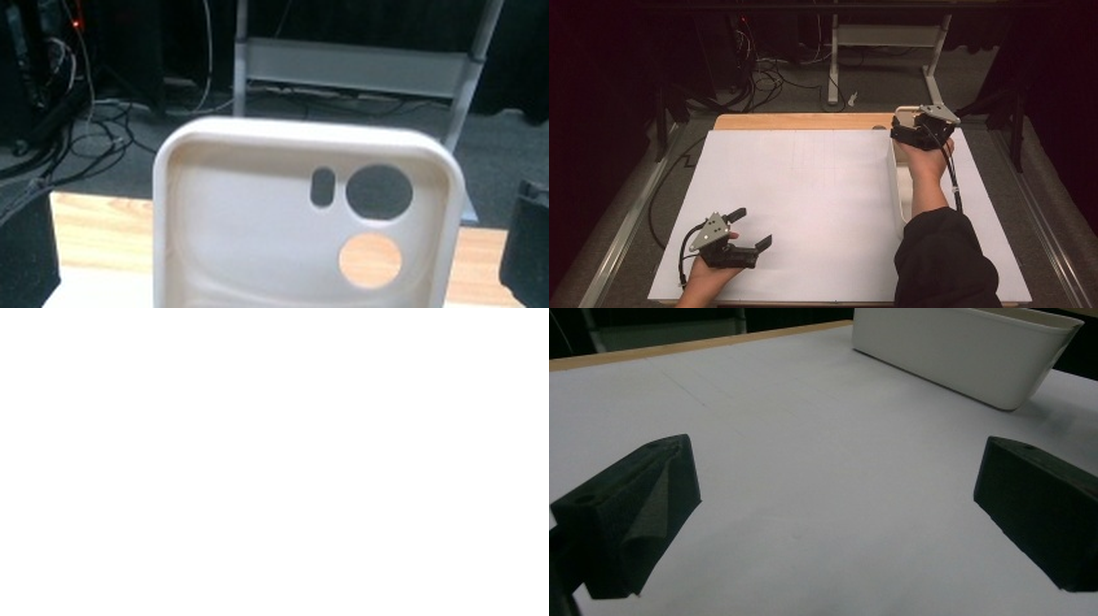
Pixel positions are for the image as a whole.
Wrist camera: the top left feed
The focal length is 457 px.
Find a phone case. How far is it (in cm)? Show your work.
Position in the image: (306, 287)
Edges: (154, 273), (445, 293)
Apparent size = √((445 - 154)² + (293 - 273)²) = 292 px
Physical size ≈ 8.4 cm
Distance from the camera = focal length × physical size / apparent size = 457 × 8.4 / 292 = 13.1 cm
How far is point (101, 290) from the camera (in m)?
0.286
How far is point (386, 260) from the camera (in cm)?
32.3
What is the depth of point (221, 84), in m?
1.879
